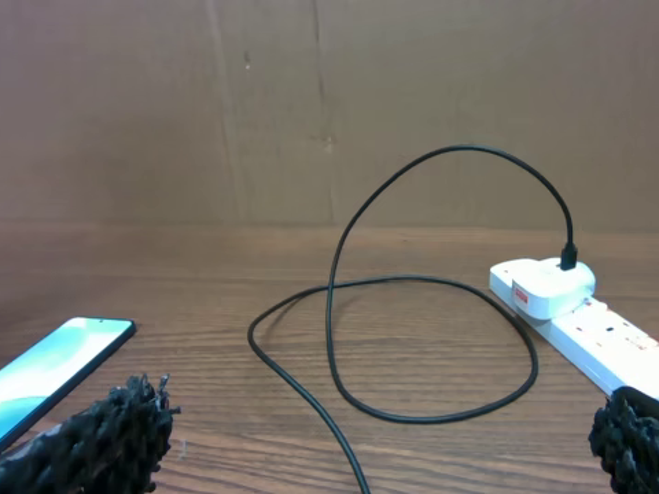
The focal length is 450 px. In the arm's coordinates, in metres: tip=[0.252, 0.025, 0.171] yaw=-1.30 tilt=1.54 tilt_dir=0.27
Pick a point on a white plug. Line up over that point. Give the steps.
White plug: at (545, 286)
Spot straight below the gripper: below the image
Offset right in the image: about 0.125 m
Offset up in the image: about 0.258 m
Image right, in the arm's axes = (cos(yaw), sin(yaw)) = (cos(-1.30), sin(-1.30)) = (0.267, -0.964)
Image up, in the arm's axes = (-sin(yaw), cos(yaw)) = (0.964, 0.267)
Move = offset right * image right + offset up * image up = 0.125 * (0.267, -0.964) + 0.258 * (0.964, 0.267) = (0.282, -0.052) m
Target = tip + move = (0.252, 0.025) + (0.282, -0.052) = (0.534, -0.027) m
Length of the move = sqrt(0.282^2 + (-0.052)^2) = 0.287 m
Lined up already (within 0.02 m)? 0.287 >= 0.02, so no
